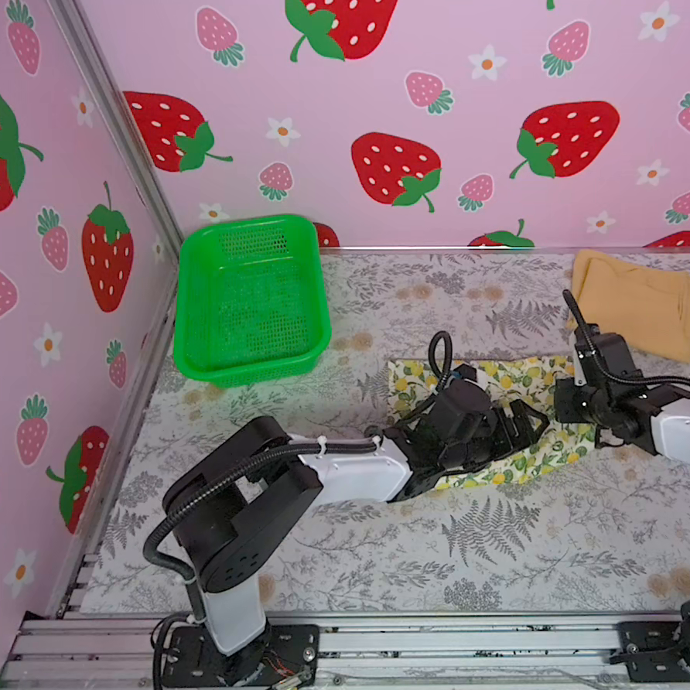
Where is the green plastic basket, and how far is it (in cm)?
(251, 307), 113.8 cm
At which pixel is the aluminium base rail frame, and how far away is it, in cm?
(53, 676), 74.2 cm
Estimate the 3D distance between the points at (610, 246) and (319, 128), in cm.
68.1
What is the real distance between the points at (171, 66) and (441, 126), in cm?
47.4
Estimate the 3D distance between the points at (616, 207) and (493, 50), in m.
0.450
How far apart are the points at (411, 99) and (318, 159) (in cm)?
22.4
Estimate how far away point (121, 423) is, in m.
1.026
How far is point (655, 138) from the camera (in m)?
1.074
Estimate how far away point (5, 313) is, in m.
0.747
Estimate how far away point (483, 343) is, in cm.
108.9
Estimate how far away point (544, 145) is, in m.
1.087
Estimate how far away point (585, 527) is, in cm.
86.6
